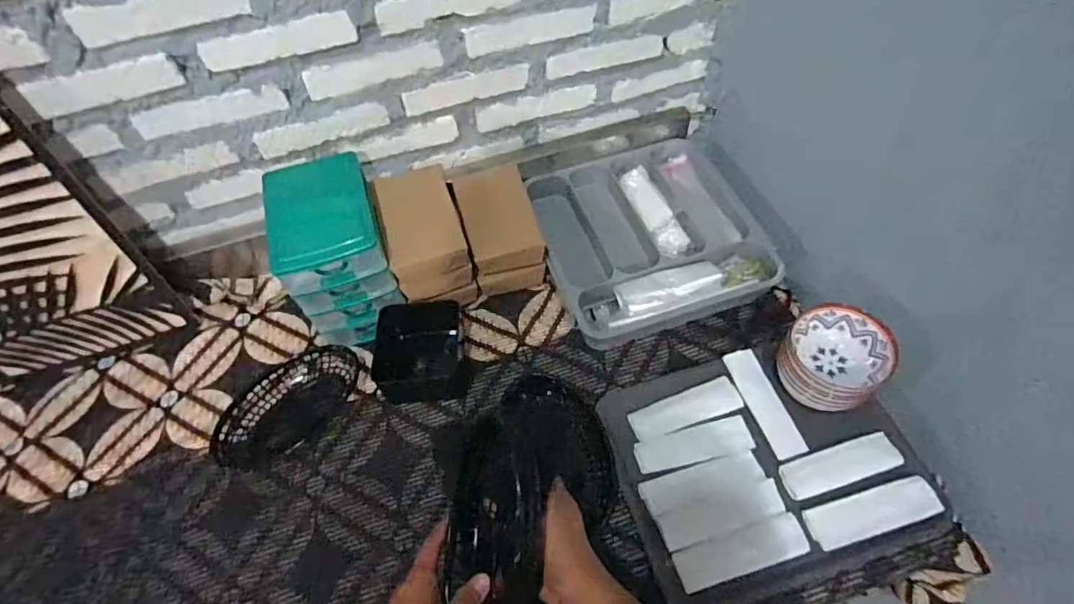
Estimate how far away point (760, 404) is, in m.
0.723
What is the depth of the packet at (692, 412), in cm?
72.6
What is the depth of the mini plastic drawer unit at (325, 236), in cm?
78.8
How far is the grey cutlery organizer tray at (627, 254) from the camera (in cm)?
88.2
